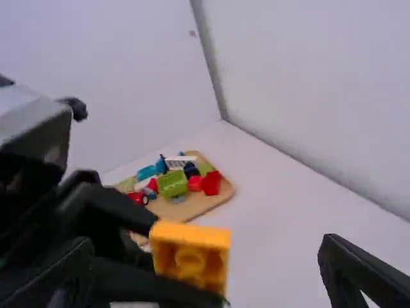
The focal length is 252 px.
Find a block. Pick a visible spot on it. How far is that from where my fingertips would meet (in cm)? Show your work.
Where the fingertips would meet: pixel (207, 249), depth ≈ 9.5 cm
Block: pixel (191, 257), depth ≈ 10.6 cm
Forward = object depth - fingertip depth = 10.6 - 9.5 = 1.1 cm
Right of the fingertips ≈ -0.7 cm
Down from the fingertips ≈ 0.8 cm
Distance = sqrt(forward^2 + right^2 + down^2) = sqrt(1.1^2 + (-0.7)^2 + 0.8^2) = 1.5 cm
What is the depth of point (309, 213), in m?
0.46
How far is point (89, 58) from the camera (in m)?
0.69
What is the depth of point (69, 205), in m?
0.13
